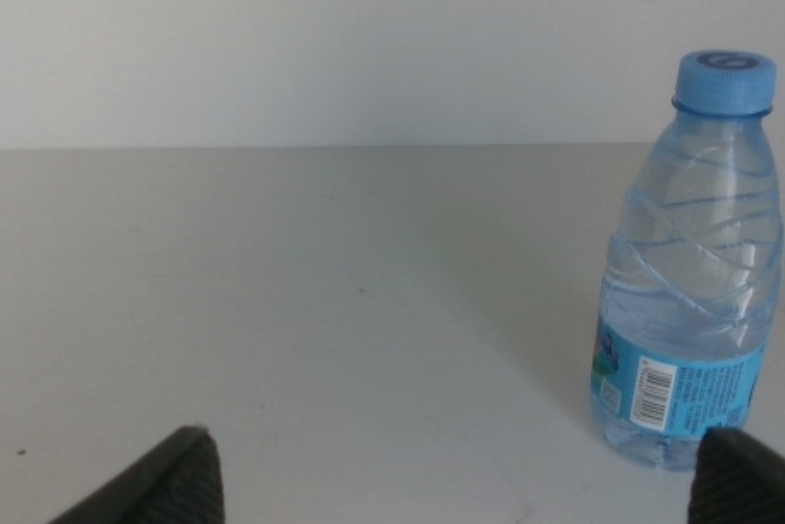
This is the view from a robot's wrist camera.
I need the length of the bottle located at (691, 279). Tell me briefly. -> I'd put the bottle located at (691, 279) at 163 millimeters.
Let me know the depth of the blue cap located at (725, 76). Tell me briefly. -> The blue cap located at (725, 76) sits about 244 millimeters away.
